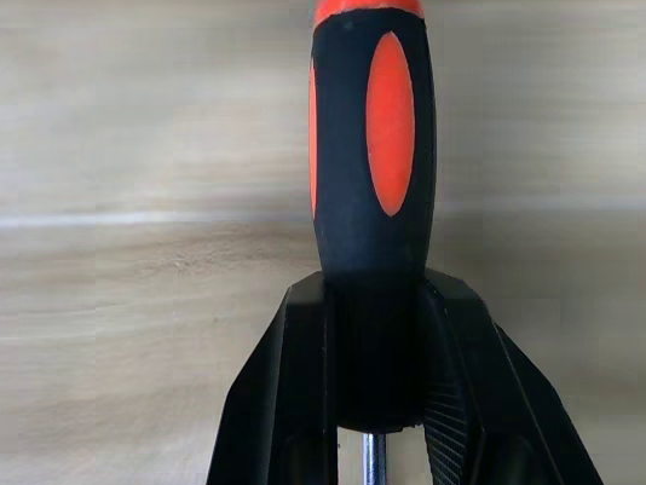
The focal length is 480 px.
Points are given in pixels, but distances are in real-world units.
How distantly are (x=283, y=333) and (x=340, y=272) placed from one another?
18 millimetres

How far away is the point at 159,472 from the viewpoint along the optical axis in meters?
0.115

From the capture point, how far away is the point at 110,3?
0.472 ft

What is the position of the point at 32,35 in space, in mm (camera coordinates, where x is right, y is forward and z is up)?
(-87, 142, 62)

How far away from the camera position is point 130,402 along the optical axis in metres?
0.119

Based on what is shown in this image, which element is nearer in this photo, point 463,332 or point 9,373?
point 463,332

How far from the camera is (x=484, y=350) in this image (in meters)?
0.067

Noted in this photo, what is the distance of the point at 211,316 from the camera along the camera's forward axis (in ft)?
0.408

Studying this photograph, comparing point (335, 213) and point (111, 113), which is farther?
point (111, 113)

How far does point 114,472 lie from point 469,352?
0.312 ft

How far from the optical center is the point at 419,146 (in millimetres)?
82

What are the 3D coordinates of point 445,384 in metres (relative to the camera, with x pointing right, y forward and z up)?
(0.018, 0.068, -0.021)

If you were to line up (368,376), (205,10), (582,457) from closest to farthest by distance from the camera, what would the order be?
1. (582,457)
2. (368,376)
3. (205,10)

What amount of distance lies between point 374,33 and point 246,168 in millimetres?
62

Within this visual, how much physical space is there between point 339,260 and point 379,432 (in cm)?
3.1

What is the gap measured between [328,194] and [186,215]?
6.0 centimetres

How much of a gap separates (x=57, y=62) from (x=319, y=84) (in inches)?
3.90

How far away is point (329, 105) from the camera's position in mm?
83

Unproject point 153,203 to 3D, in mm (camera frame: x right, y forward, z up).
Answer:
(-47, 131, 11)

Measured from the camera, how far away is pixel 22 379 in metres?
0.119

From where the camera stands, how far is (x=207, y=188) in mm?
132

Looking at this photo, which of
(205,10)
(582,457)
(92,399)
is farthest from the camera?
(205,10)

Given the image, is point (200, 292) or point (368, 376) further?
point (200, 292)
